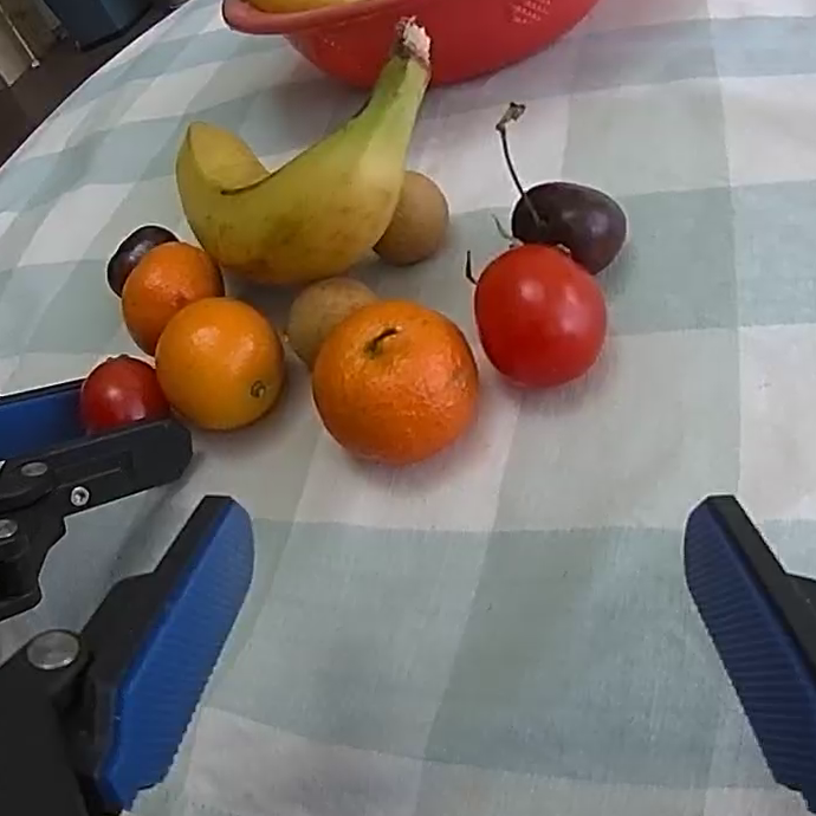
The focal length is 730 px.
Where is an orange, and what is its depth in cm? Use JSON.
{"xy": [392, 380], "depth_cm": 15.3}
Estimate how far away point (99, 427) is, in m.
0.180
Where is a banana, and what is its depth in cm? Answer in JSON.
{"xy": [299, 225], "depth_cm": 17.8}
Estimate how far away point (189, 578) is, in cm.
8.8
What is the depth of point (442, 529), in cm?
15.4
